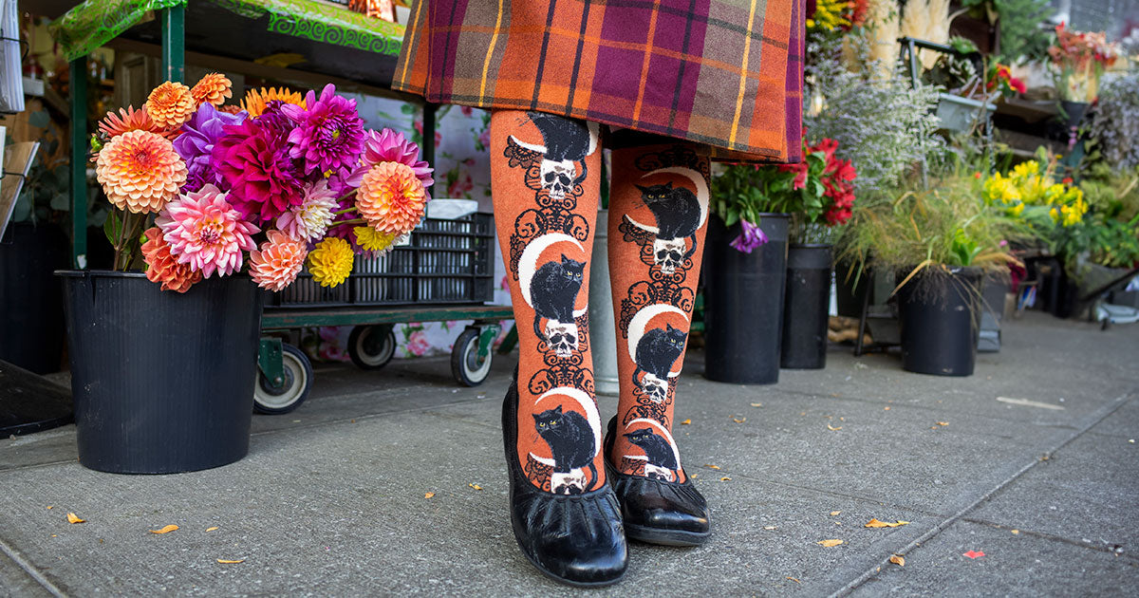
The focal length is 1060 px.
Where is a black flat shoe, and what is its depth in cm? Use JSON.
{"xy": [564, 522], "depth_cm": 96.6}
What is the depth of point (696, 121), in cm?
103.1
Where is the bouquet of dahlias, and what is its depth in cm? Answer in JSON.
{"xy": [252, 186], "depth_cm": 115.9}
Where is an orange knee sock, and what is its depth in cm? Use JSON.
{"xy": [549, 289], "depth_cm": 99.6}
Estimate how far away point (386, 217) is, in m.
1.211
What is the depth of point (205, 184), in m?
1.175
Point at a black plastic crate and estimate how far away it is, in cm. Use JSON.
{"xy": [411, 270], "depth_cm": 187.1}
